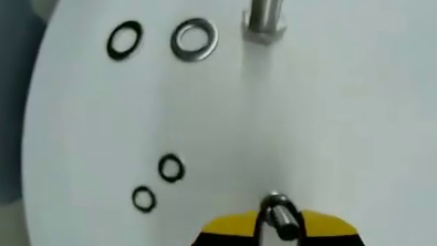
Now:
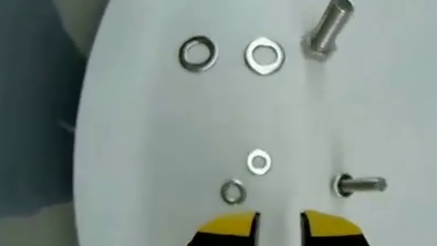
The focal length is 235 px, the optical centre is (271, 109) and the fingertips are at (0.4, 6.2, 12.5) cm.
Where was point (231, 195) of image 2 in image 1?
[143, 199]
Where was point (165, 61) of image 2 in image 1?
[94, 50]
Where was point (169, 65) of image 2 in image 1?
[97, 55]
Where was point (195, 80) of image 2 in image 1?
[120, 68]
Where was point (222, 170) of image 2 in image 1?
[136, 170]
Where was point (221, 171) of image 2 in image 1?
[135, 171]
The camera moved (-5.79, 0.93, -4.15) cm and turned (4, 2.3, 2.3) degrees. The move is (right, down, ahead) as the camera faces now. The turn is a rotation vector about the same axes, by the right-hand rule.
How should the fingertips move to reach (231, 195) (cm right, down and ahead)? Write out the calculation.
In image 1: (143, 199)
Lens distortion: too large to triangulate
Estimated depth ≈ 16.6 cm
Right of the camera ≈ -3.0 cm
Down from the camera ≈ 6.4 cm
From the fingertips = (right, down, depth) - fingertips = (-3.0, 6.4, 16.6) - (0.4, 6.2, 12.5) = (-3.4, 0.2, 4.1) cm
Would closing now pinch that exact spot? no
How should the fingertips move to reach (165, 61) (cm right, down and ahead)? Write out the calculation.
In image 1: (94, 50)
Lens distortion: too large to triangulate
Estimated depth ≈ 18.9 cm
Right of the camera ≈ -9.4 cm
Down from the camera ≈ -4.2 cm
From the fingertips = (right, down, depth) - fingertips = (-9.4, -4.2, 18.9) - (0.4, 6.2, 12.5) = (-9.8, -10.4, 6.4) cm
Would closing now pinch that exact spot? no
